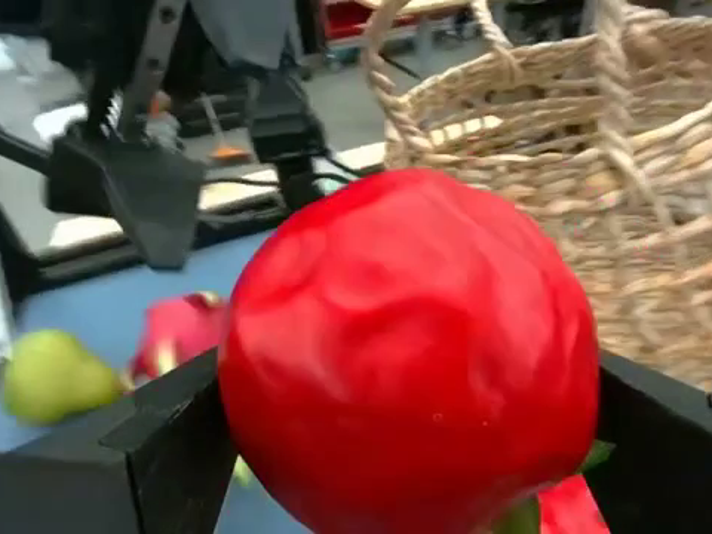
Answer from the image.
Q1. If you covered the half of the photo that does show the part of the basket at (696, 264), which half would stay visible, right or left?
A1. Left

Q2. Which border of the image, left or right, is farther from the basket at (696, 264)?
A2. Left

